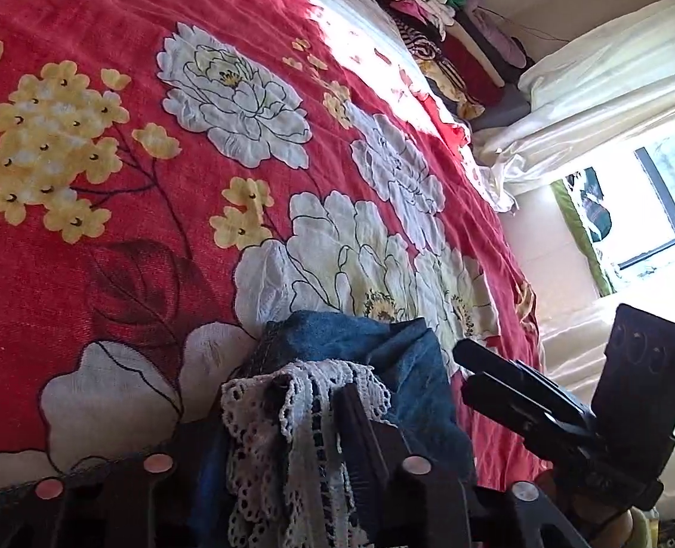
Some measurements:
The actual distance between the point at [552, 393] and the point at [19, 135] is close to 0.326 m.
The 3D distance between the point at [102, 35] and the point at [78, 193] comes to 0.100 m.
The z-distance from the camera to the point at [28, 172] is 0.094 m.
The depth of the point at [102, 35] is 0.130 m.
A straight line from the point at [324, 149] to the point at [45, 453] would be 0.227 m long.
